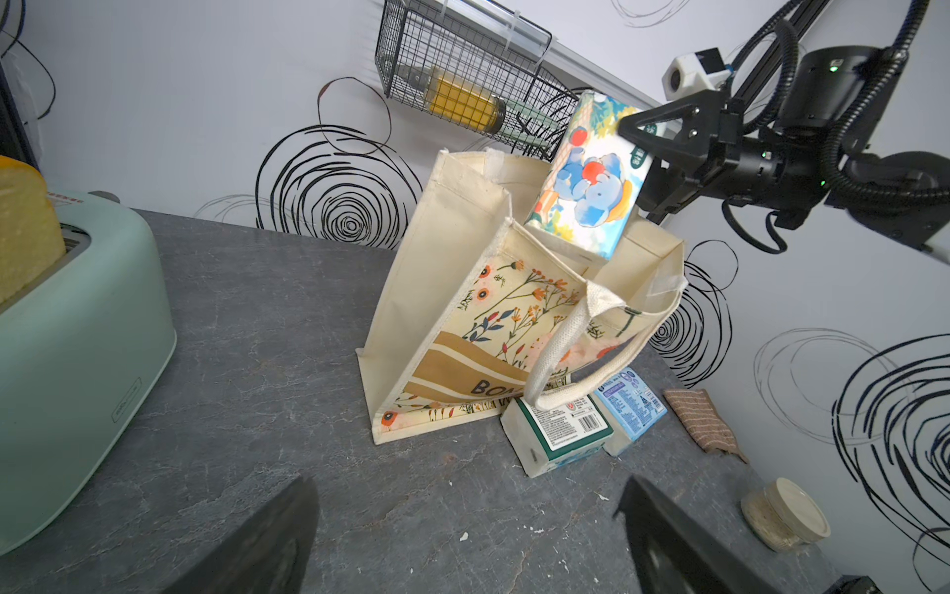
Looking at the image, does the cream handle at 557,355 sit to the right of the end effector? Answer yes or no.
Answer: Yes.
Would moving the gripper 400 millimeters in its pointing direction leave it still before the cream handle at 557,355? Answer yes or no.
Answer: No.
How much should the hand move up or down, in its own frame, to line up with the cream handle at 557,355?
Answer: Down by 102 millimeters.
